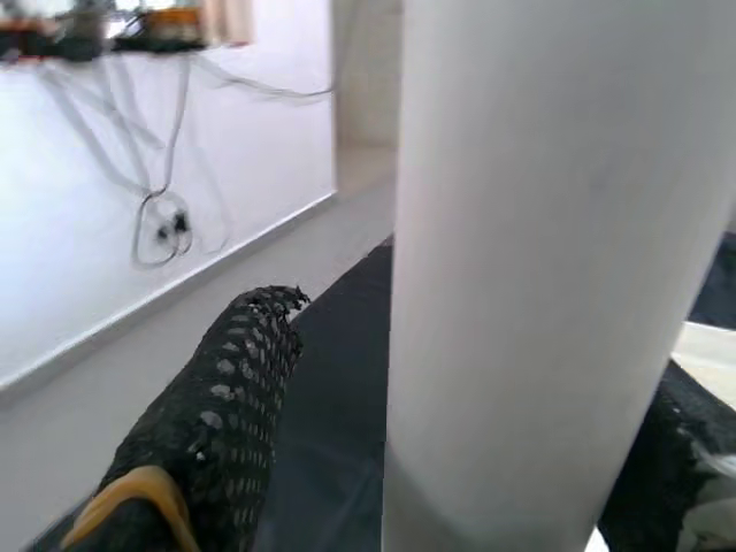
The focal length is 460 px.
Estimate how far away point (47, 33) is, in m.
0.944
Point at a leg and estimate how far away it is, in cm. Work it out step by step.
Location: (541, 265)
Opposite edges: (393, 269), (701, 281)
Apparent span = √((701 − 393)² + (281 − 269)²) = 308 px
Real span ≈ 3.5 cm
Depth = focal length × real span ÷ apparent span = 460 × 3.5 ÷ 308 = 5.2 cm
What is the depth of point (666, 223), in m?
0.045
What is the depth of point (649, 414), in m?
0.061
